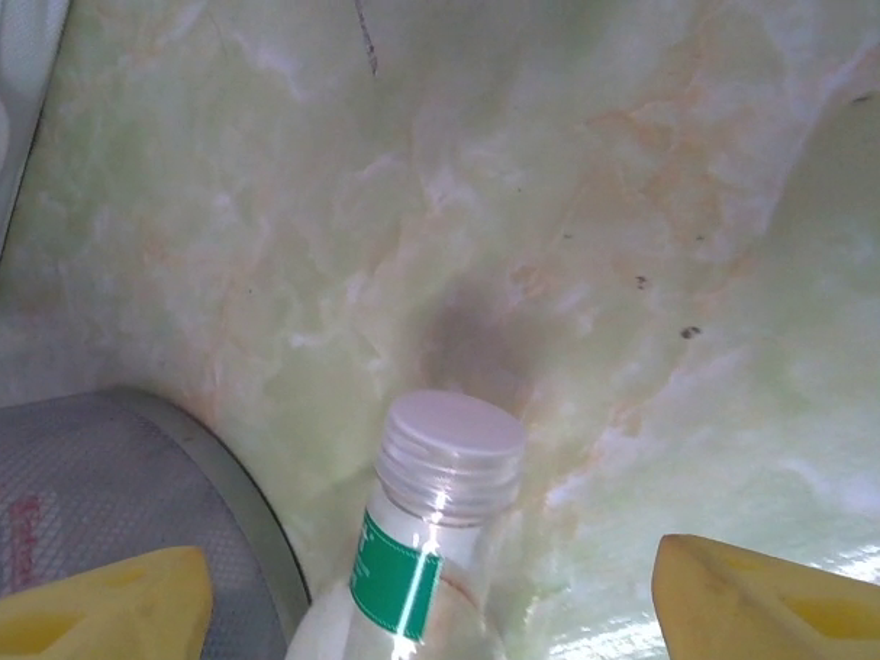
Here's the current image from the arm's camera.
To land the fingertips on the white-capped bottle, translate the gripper 0.3in left, 2.4in down and 1.4in forward.
